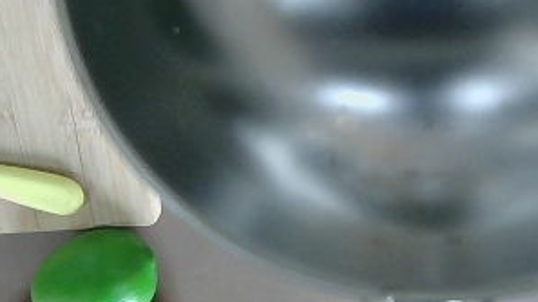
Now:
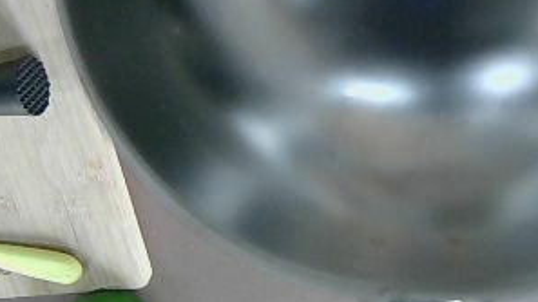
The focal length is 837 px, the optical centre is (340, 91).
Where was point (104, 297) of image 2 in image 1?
[105, 234]
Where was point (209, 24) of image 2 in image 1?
moved
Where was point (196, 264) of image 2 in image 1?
hidden
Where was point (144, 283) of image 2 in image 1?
[152, 219]
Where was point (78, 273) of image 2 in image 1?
[79, 202]
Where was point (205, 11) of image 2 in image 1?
moved
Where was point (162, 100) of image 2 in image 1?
moved
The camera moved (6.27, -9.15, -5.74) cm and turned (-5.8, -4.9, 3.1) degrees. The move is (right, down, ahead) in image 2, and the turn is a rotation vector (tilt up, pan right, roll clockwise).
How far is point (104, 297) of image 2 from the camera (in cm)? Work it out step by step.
Same point in image 1: (105, 234)
Lens distortion: small
Without the rotation = (105, 234) rotated by (5.8, 4.9, -3.1) degrees = (189, 156)
Shift in y = 156 − 297 = -141 px
Pixels from centre = 156 − 91 = 65 px
Depth = (focal length × move down − pixels from centre × move ahead) / shift = (837 × (-9.15) − 65 × (-5.74)) / (-141) = (-7658.55 − (-373.1)) / (-141) = -7285.45 / (-141) = 51.7 cm
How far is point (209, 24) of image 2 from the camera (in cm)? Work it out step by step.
Same point in image 1: it moved, so can't triangulate
Depth by eye ≈ 16.7 cm
